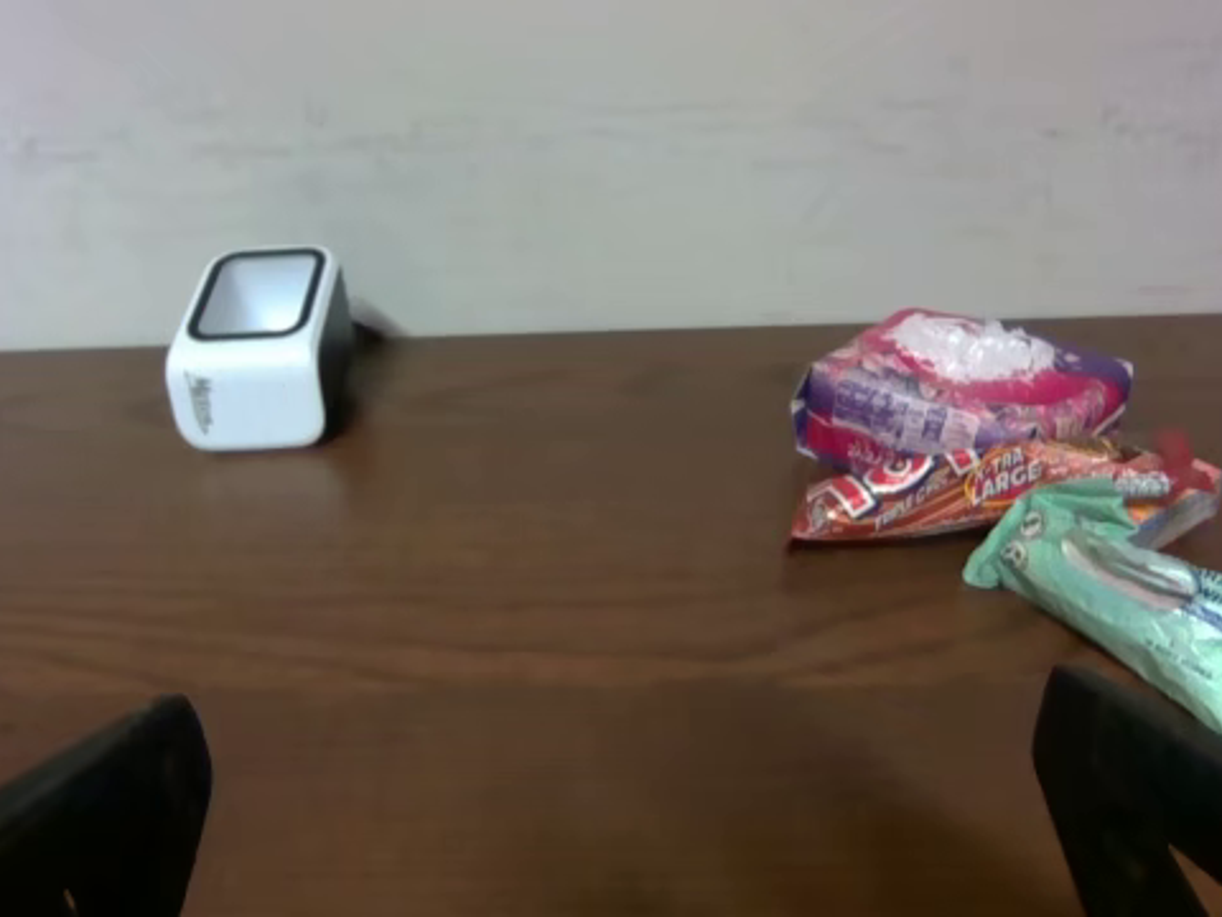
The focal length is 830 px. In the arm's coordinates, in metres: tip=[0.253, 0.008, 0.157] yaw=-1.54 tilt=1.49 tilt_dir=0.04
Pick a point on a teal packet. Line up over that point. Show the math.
Teal packet: at (1210, 632)
Spot straight below the gripper: below the image
Gap right in the image ≈ 0.197 m
Gap up in the image ≈ 0.145 m
Image right, in the arm's axes = (cos(yaw), sin(yaw)) = (cos(-1.54), sin(-1.54)) = (0.031, -1.000)
Image up, in the arm's axes = (-sin(yaw), cos(yaw)) = (1.000, 0.031)
Move = gap right × image right + gap up × image up = 0.197 × (0.031, -1.000) + 0.145 × (1.000, 0.031) = (0.151, -0.193) m
Goal = tip + move = (0.253, 0.008) + (0.151, -0.193) = (0.404, -0.185) m
Length of the move = √(0.151² + (-0.193)²) = 0.245 m
Already lined up (within 0.02 m)? 0.245 ≥ 0.02, so no
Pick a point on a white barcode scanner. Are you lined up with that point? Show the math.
White barcode scanner: at (260, 347)
Spot straight below the gripper: below the image
Gap right in the image ≈ -0.197 m
Gap up in the image ≈ 0.362 m
Image right, in the arm's axes = (cos(yaw), sin(yaw)) = (cos(-1.54), sin(-1.54)) = (0.031, -1.000)
Image up, in the arm's axes = (-sin(yaw), cos(yaw)) = (1.000, 0.031)
Move = gap right × image right + gap up × image up = -0.197 × (0.031, -1.000) + 0.362 × (1.000, 0.031) = (0.356, 0.208) m
Goal = tip + move = (0.253, 0.008) + (0.356, 0.208) = (0.609, 0.216) m
Length of the move = √(0.356² + 0.208²) = 0.412 m
Lined up (within 0.02 m)? 0.412 ≥ 0.02, so no
